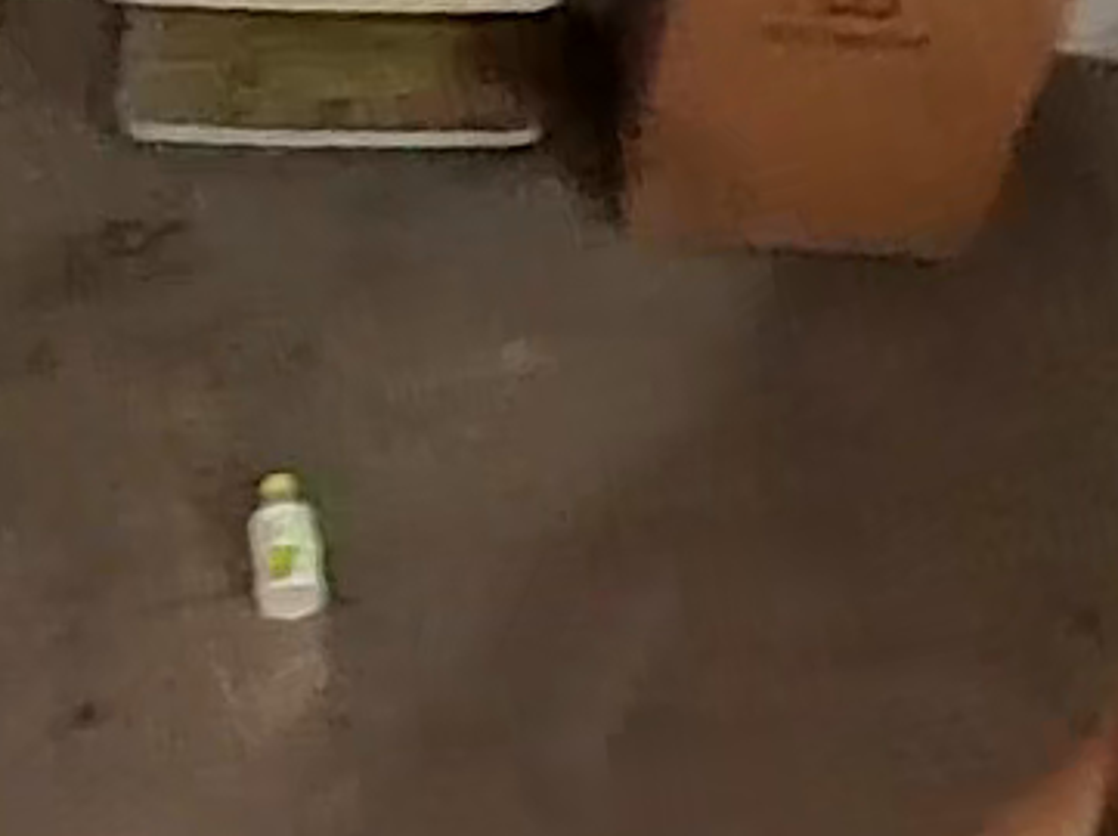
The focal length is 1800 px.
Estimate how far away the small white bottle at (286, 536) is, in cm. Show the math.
Endpoints: (278, 471), (292, 622)
Actual size ~ 14.0 cm
Size in pixels = sqrt((292 - 278)**2 + (622 - 471)**2) = 152 px
Depth = focal length * actual size / size in pixels = 1800 * 14.0 / 152 = 165.8 cm
